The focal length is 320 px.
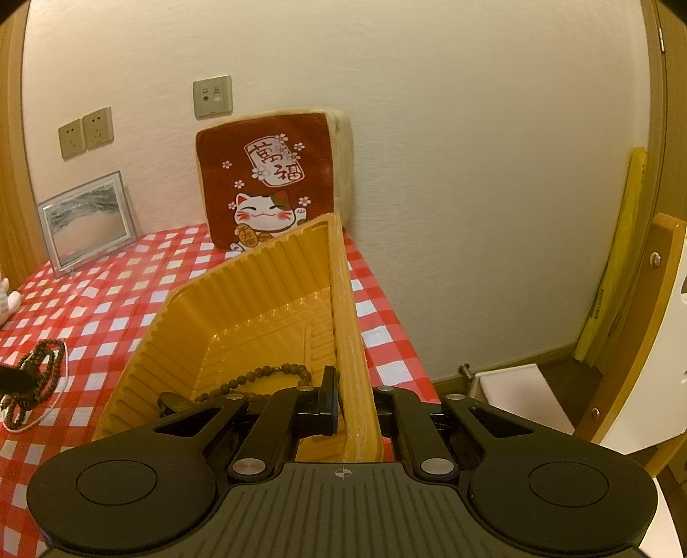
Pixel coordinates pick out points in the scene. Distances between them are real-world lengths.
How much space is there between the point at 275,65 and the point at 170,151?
0.983 feet

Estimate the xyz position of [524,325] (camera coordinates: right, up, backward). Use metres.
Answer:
(0.712, -0.111, -1.119)

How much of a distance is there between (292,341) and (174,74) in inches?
26.09

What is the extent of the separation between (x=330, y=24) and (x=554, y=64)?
2.170 feet

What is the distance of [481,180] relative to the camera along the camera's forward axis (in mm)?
777

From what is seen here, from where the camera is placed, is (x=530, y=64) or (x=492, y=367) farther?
(x=492, y=367)

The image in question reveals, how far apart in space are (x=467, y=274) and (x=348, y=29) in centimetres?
75.6

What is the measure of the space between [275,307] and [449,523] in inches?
12.08

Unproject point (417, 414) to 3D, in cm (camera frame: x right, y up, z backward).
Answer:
(2.0, -3.2, -8.1)

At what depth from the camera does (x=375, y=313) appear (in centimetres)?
37.2

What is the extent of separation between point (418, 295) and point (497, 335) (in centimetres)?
42.8

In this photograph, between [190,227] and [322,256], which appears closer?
[322,256]

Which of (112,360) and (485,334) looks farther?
(485,334)

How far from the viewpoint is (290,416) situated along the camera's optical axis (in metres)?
0.079

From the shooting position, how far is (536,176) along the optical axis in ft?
2.599

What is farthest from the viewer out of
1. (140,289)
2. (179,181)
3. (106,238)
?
(179,181)

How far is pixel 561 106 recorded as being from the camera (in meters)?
0.676

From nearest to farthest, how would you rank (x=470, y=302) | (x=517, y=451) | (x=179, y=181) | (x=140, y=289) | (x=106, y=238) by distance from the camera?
(x=517, y=451), (x=140, y=289), (x=106, y=238), (x=179, y=181), (x=470, y=302)

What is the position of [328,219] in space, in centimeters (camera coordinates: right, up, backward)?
(-1.4, 7.0, -28.6)

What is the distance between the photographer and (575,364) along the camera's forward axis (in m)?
1.272

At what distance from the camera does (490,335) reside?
1.102 metres

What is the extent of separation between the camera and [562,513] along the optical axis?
1.42 inches

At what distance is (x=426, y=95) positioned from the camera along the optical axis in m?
0.635
